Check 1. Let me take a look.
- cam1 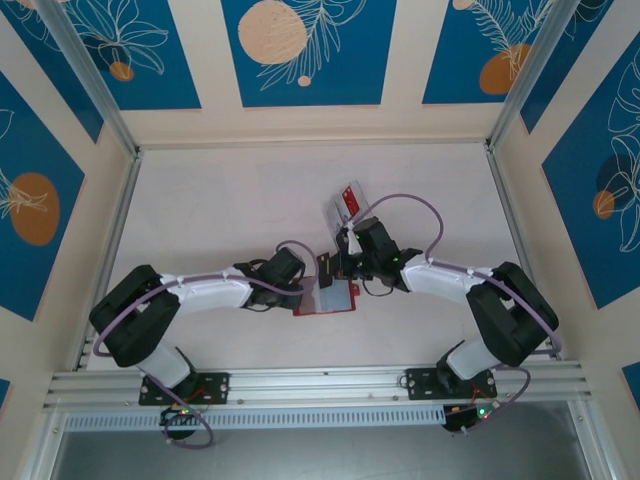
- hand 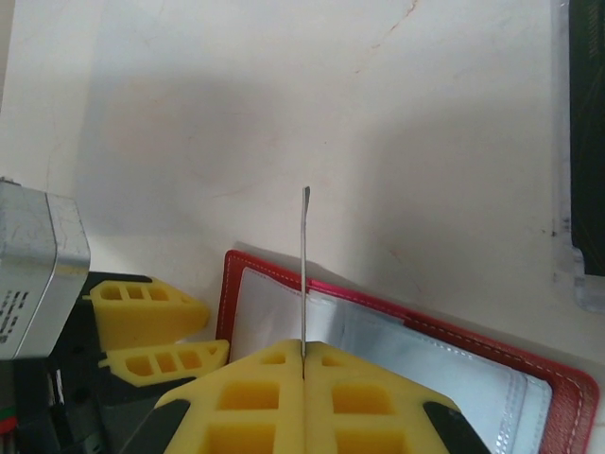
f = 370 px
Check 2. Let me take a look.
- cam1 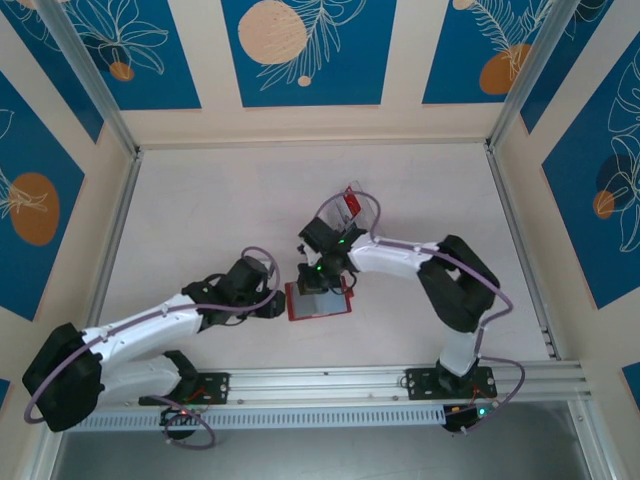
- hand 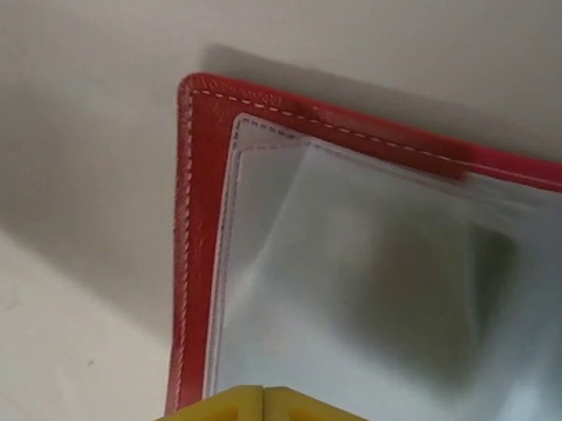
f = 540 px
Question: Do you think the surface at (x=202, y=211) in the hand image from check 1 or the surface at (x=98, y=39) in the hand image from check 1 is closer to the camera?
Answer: The surface at (x=202, y=211) in the hand image from check 1.

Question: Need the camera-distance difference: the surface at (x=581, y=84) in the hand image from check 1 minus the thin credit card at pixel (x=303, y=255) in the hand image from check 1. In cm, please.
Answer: About -5.7 cm.

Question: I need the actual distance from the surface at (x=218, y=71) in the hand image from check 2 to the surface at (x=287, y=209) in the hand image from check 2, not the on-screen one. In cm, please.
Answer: About 3.2 cm.

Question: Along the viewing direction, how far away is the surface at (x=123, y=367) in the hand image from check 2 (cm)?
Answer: About 16.4 cm.

